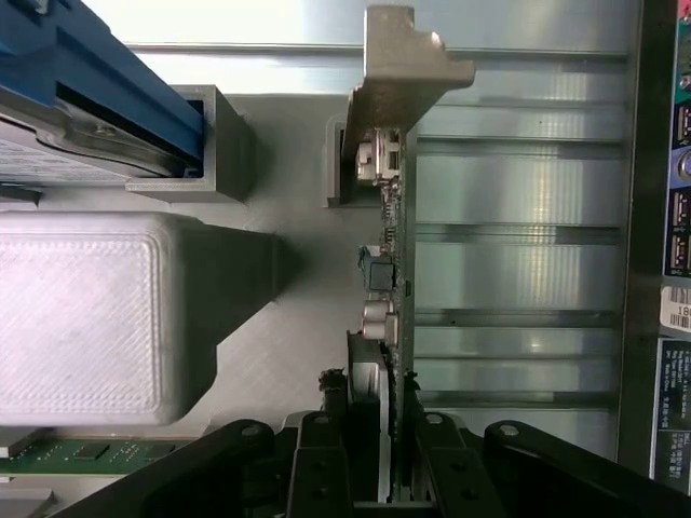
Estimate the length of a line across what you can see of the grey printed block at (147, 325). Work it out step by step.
Real size ≈ 2.7 cm
Edge pixels: (147, 215), (147, 423)
Size in the image = 423 - 215 = 208 px
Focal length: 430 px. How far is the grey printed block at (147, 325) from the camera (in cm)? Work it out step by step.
Depth = focal length · real size / size in the image = 430 · 2.7 / 208 = 5.6 cm
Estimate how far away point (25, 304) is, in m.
0.052
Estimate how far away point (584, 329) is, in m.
0.198
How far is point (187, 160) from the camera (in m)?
0.145
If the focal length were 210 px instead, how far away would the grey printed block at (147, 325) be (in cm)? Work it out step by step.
Depth = focal length · real size / size in the image = 210 · 2.7 / 208 = 2.7 cm
